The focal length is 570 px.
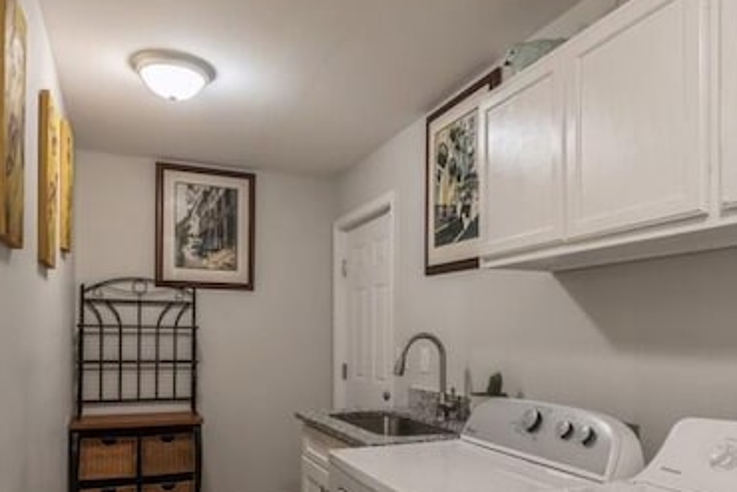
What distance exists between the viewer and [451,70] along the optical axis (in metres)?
2.67

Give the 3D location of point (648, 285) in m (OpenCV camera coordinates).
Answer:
(0.84, 0.12, 1.71)

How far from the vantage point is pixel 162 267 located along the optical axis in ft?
12.7

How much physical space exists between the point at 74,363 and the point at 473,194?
103 inches

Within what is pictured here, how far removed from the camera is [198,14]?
226 centimetres

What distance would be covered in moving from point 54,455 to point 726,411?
8.97 feet

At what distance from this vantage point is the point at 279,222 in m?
4.27

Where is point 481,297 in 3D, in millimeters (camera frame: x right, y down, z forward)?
(502, 238, 2535)

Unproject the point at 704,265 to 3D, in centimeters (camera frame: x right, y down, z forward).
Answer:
(91, 6, 155)

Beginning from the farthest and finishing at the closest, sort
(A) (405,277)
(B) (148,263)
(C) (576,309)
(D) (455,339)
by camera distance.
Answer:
(B) (148,263) > (A) (405,277) > (D) (455,339) > (C) (576,309)

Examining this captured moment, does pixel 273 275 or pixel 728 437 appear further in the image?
pixel 273 275

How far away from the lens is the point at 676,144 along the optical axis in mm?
1278

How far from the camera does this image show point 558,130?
5.40 ft

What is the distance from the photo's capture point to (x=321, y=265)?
14.2ft

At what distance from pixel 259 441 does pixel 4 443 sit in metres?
2.61

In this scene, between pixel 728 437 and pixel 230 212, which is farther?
pixel 230 212

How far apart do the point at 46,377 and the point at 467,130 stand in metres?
2.12

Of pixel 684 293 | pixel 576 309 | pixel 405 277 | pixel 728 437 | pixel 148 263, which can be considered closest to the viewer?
pixel 728 437

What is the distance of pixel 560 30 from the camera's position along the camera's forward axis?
7.25 ft

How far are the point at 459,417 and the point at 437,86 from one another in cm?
156

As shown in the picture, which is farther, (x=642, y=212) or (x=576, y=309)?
(x=576, y=309)

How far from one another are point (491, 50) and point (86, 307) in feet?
9.30

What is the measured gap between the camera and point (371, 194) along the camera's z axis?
12.4 ft
